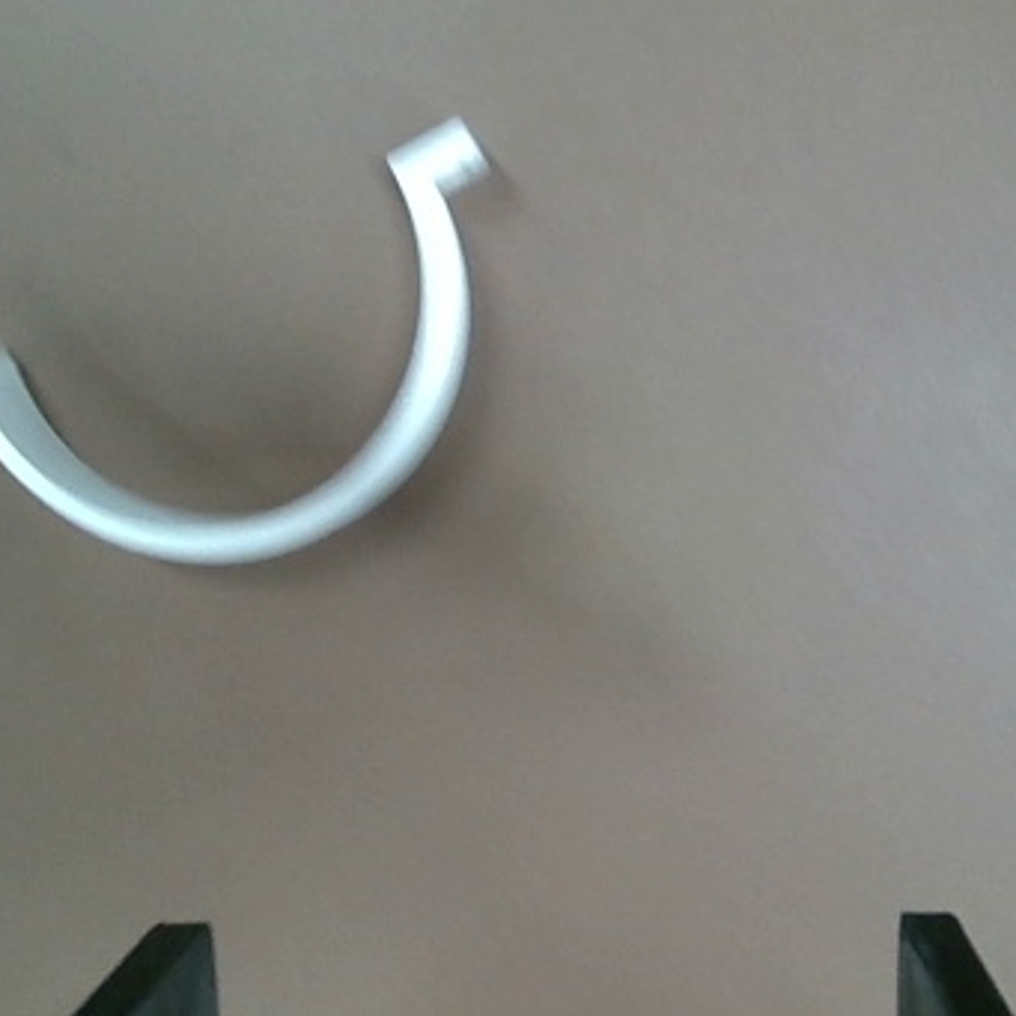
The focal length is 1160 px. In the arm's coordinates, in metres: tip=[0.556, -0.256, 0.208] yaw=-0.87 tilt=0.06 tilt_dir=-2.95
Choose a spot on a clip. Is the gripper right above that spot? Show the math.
Clip: pixel (236, 540)
Where the gripper would land: (624, 603)
Offset right in the image ≈ -0.119 m
Offset up in the image ≈ 0.026 m
Image right, in the arm's axes = (cos(yaw), sin(yaw)) = (cos(-0.87), sin(-0.87)) = (0.645, -0.764)
Image up, in the arm's axes = (-sin(yaw), cos(yaw)) = (0.764, 0.645)
Move = offset right × image right + offset up × image up = -0.119 × (0.645, -0.764) + 0.026 × (0.764, 0.645) = (-0.057, 0.108) m
Target = tip + move = (0.556, -0.256) + (-0.057, 0.108) = (0.499, -0.148) m
Distance to move = √((-0.057)² + 0.108²) = 0.122 m
Lined up (within 0.02 m)? 0.122 ≥ 0.02, so no
